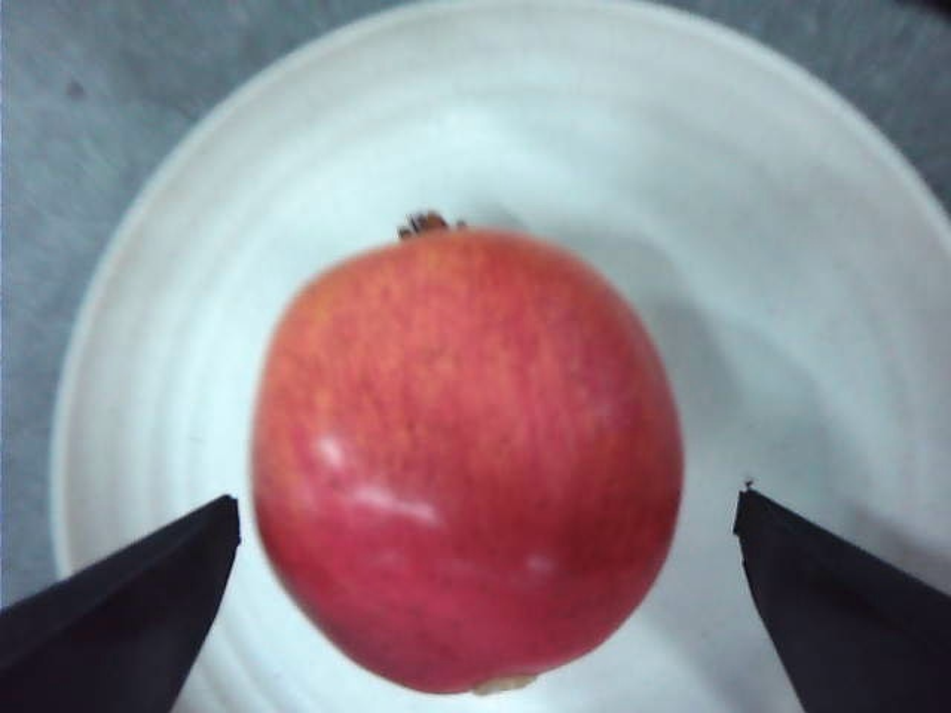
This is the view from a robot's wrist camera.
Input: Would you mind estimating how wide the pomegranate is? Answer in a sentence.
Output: The pomegranate has a width of 69 mm.
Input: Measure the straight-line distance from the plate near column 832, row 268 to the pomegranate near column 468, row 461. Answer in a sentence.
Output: Taking depth into account, the plate and the pomegranate are 107 mm apart.
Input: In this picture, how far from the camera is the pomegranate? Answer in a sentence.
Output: From where the picture was taken, the pomegranate is about 91 mm away.
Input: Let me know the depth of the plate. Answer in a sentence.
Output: Along the camera's viewing axis, the plate is 152 mm out.
